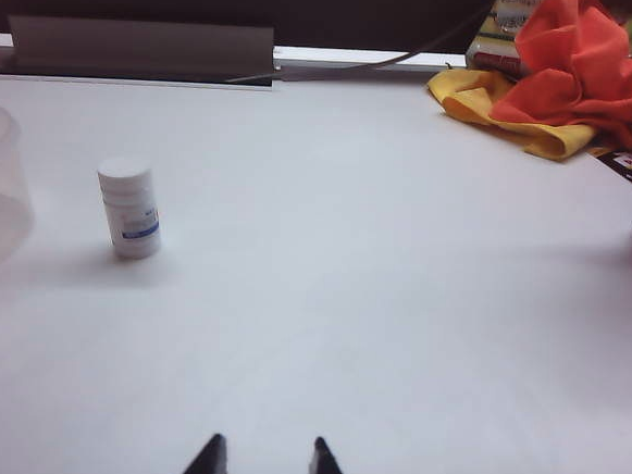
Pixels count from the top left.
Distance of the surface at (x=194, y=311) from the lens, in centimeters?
30 centimeters
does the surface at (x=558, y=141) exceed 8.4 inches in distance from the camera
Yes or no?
yes
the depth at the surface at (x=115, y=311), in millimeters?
298 millimeters
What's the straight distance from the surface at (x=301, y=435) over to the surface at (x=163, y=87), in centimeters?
53 centimeters
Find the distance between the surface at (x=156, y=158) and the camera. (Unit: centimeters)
47 centimeters
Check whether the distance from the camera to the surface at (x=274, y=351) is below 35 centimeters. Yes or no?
yes
